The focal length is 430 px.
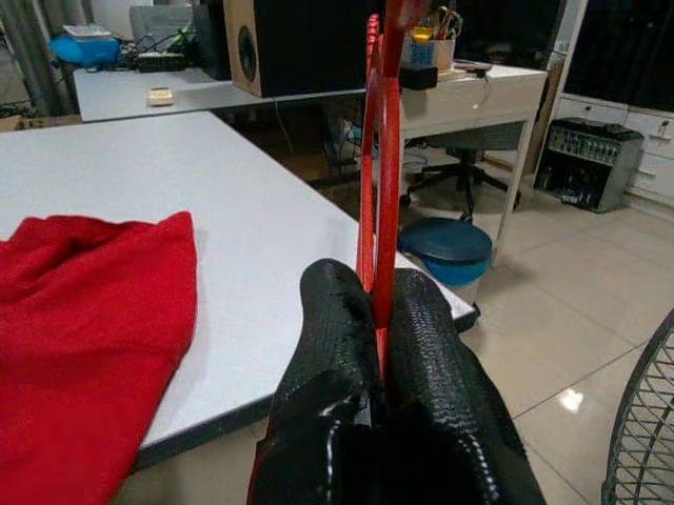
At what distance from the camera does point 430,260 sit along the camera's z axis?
1124 millimetres

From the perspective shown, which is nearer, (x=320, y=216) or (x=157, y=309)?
(x=157, y=309)

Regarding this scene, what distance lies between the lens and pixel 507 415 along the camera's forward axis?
62 millimetres

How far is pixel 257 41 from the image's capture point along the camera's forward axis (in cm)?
89.1

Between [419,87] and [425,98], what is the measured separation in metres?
0.090

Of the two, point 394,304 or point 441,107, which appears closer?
point 394,304

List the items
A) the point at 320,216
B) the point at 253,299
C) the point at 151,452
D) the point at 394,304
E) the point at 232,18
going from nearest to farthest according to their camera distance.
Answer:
the point at 394,304 < the point at 151,452 < the point at 253,299 < the point at 320,216 < the point at 232,18

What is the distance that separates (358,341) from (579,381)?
125.9 centimetres

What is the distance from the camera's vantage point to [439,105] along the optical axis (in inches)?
44.05

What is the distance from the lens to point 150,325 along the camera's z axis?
28.0 cm

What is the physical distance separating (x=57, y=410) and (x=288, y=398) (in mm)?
221

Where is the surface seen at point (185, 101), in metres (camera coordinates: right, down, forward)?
(-0.325, -0.322, 0.930)

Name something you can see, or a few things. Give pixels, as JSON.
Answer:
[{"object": "red hanger", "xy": [381, 158]}]

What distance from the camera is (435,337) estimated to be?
0.068 meters

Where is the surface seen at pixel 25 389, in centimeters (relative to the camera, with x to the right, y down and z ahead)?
(-16.7, 7.7, 23.2)

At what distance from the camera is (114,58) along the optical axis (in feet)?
4.492

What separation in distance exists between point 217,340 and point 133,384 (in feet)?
0.181

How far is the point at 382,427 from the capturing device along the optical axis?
61mm
